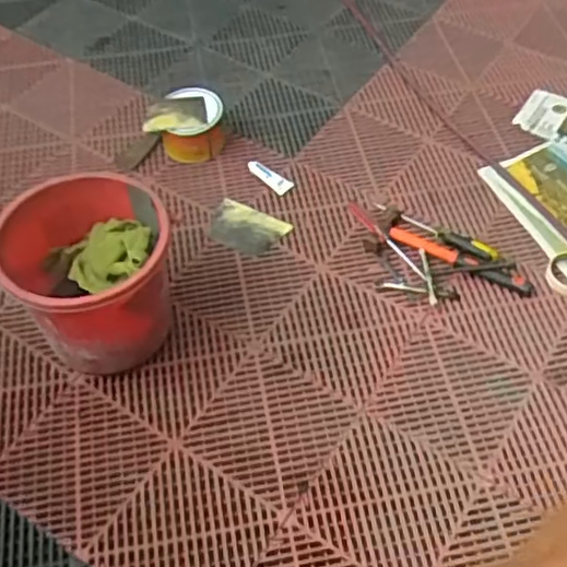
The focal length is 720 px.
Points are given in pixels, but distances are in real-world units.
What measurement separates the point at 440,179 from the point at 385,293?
302 millimetres

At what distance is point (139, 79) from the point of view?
5.965 feet

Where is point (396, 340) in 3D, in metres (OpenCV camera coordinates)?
(0.184, 0.093, 1.177)

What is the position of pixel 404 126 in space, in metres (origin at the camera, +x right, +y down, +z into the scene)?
(0.256, -0.332, 1.522)

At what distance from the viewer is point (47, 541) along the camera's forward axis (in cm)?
102.4

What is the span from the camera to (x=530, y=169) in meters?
1.406

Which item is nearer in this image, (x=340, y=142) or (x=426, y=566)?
(x=426, y=566)

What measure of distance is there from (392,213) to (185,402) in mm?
515

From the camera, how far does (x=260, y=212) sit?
1391 millimetres

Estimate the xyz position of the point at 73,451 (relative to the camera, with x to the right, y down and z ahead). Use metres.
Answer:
(-0.323, 0.259, 1.124)

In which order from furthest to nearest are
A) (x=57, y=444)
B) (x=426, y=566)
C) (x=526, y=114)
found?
(x=526, y=114) → (x=57, y=444) → (x=426, y=566)

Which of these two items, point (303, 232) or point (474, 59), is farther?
point (474, 59)

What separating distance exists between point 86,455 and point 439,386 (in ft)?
1.817

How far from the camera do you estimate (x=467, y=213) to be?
1.334 metres

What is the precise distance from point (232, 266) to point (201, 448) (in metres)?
0.372

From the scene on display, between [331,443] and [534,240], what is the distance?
1.768 feet

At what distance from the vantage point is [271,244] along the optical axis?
53.11 inches

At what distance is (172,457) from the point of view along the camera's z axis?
1.084 m

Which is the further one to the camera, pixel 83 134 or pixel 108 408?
pixel 83 134

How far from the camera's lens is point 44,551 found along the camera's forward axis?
1.014m

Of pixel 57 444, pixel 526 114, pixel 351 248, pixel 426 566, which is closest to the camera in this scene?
pixel 426 566

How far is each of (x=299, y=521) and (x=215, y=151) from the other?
79.0cm

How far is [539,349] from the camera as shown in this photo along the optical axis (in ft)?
3.770
